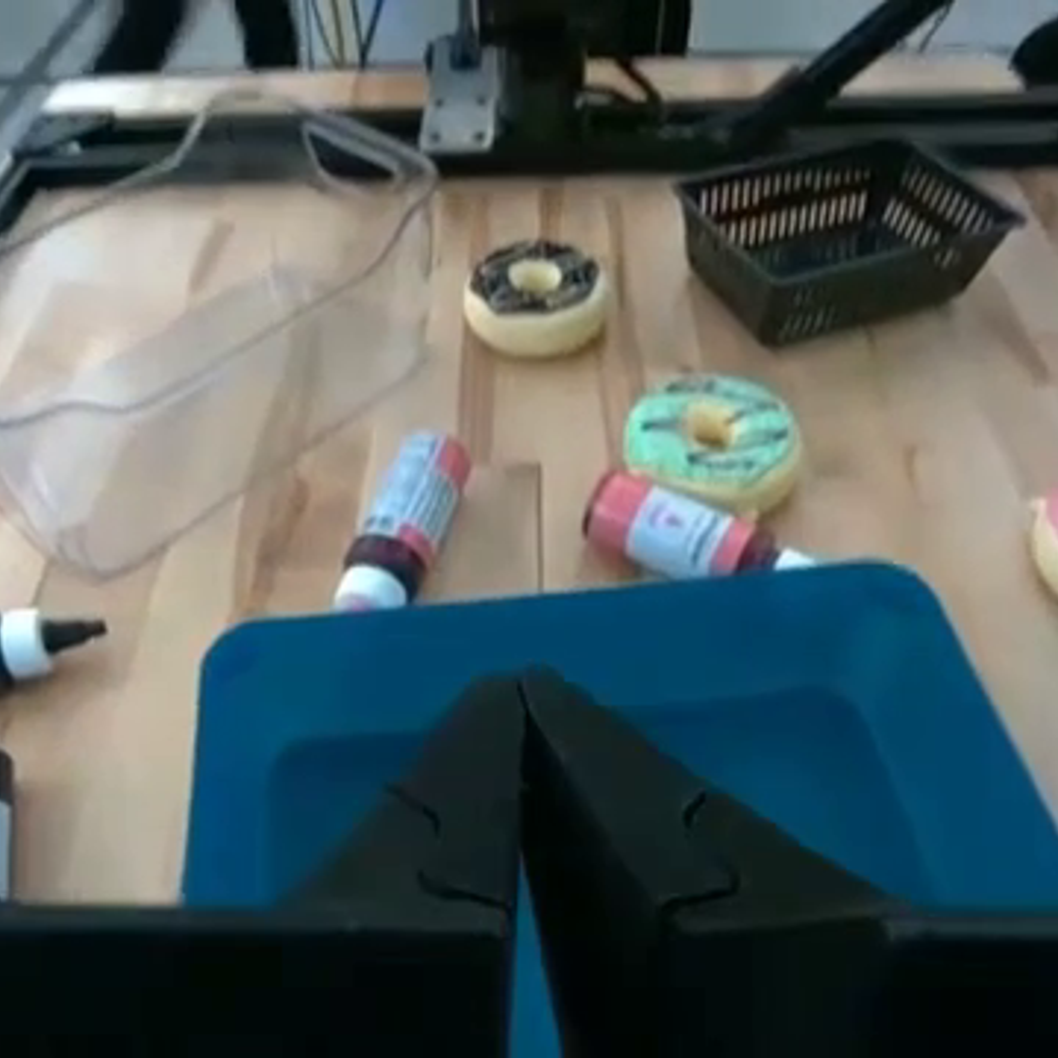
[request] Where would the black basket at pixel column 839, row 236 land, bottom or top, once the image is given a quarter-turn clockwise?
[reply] bottom
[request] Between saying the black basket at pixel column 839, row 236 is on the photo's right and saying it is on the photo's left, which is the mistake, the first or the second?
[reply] the second
